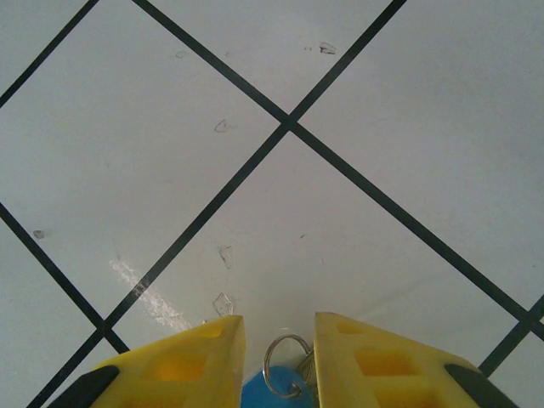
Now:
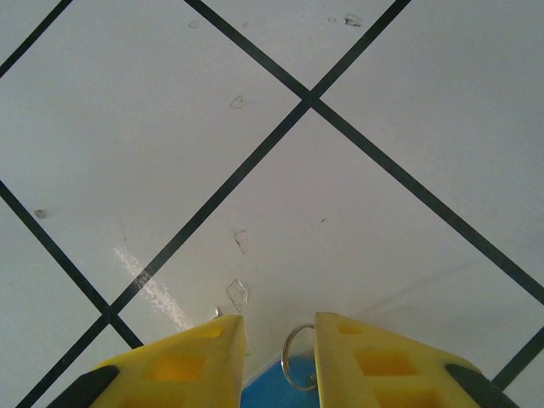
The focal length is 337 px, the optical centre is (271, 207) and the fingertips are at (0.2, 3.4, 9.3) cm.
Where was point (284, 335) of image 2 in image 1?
[266, 346]
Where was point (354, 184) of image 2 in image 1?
[330, 202]
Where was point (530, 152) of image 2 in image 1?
[493, 168]
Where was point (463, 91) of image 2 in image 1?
[431, 113]
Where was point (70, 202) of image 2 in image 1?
[66, 223]
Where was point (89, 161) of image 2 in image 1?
[84, 183]
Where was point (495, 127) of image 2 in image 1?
[461, 145]
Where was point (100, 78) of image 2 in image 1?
[93, 105]
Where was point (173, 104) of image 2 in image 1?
[161, 129]
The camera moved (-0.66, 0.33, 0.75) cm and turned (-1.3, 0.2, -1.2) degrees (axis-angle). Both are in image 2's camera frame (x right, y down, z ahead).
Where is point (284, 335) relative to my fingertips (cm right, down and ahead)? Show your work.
Same point in image 1: (266, 346)
Lens distortion: small
Without the rotation = (266, 346) rotated by (1.3, -0.2, 1.2) degrees = (262, 337)
Disparity in x = 262 - 284 = -22 px
Pixels from centre = 262 - 271 = -9 px
Depth = (focal length · move right - pixels from centre · move ahead) / disparity = (337 · (-0.66) - (-9) · 0.75) / (-22) = (-222.42 - (-6.75)) / (-22) = -215.67 / (-22) = 9.8 cm
Right of the camera = (x - centre x) · depth / focal length = (284 - 271) · 9.8 / 337 = 0.4 cm
Down from the camera = (y - centre y) · depth / focal length = (335 - 207) · 9.8 / 337 = 3.7 cm
From the fingertips = (right, down, depth) - fingertips = (0.4, 3.7, 9.8) - (0.2, 3.4, 9.3) = (0.2, 0.3, 0.5) cm
Between the fingers? yes
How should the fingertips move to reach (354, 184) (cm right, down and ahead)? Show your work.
Same point in image 1: (330, 202)
Lens distortion: small
Without the rotation = (330, 202) rotated by (1.3, -0.2, 1.2) degrees = (329, 196)
Disparity in x = 329 - 354 = -25 px
Pixels from centre = 329 - 271 = 58 px
Depth = (focal length · move right - pixels from centre · move ahead) / disparity = (337 · (-0.66) - 58 · 0.75) / (-25) = (-222.42 - 43.5) / (-25) = -265.92 / (-25) = 10.6 cm
Right of the camera = (x - centre x) · depth / focal length = (354 - 271) · 10.6 / 337 = 2.6 cm
Down from the camera = (y - centre y) · depth / focal length = (184 - 207) · 10.6 / 337 = -0.7 cm
From the fingertips = (right, down, depth) - fingertips = (2.6, -0.7, 10.6) - (0.2, 3.4, 9.3) = (2.4, -4.1, 1.3) cm
Between the fingers? no
